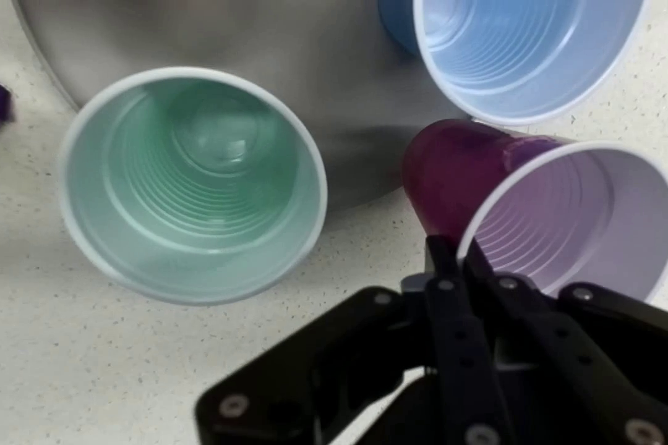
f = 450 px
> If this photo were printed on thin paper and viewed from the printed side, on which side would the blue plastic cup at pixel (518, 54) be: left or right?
right
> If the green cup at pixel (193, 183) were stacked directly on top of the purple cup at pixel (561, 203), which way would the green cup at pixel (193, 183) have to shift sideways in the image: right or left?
right
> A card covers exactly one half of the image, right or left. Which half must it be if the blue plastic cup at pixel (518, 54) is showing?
left
